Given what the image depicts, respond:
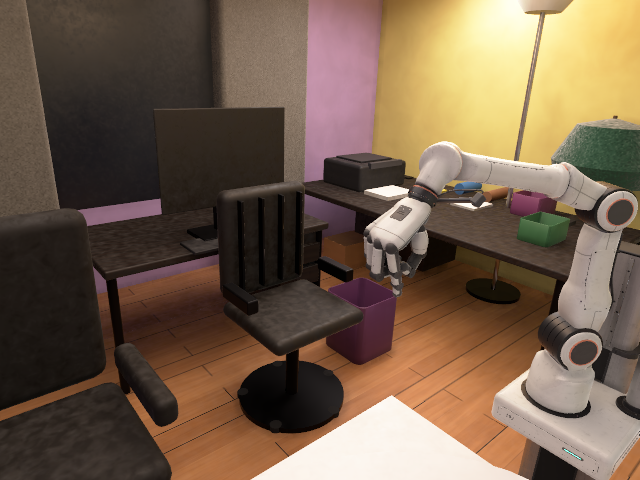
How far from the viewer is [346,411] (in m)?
2.438

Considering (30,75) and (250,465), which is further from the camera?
(30,75)

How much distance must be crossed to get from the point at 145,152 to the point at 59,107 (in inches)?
25.36

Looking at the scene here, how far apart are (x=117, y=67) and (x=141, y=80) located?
18.1cm

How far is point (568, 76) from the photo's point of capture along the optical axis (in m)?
3.450

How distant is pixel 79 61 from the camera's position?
3.067m

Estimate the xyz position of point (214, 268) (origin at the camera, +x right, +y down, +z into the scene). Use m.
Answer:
(-0.960, 0.259, 4.149)

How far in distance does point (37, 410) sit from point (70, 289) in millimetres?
448

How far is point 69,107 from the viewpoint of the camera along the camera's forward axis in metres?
3.105

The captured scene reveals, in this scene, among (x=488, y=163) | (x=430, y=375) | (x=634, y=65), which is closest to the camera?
(x=488, y=163)

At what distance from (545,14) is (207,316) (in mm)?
3194

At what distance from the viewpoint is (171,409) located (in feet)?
4.748

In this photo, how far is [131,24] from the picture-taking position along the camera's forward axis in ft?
10.519

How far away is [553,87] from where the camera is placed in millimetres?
3546

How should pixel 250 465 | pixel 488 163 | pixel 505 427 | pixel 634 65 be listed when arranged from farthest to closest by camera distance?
pixel 634 65, pixel 505 427, pixel 250 465, pixel 488 163

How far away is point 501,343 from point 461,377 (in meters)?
0.555

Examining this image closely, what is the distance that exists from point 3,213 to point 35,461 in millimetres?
2053

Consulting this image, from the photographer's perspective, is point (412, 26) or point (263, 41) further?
point (412, 26)

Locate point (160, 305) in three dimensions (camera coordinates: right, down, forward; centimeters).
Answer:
(-121.1, 49.7, 346.2)

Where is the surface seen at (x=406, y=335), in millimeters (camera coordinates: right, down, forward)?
(604, 666, 3182)

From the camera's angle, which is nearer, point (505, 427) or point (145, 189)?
point (505, 427)

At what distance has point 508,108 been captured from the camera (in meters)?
3.850

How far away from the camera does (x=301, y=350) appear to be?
296.3 cm
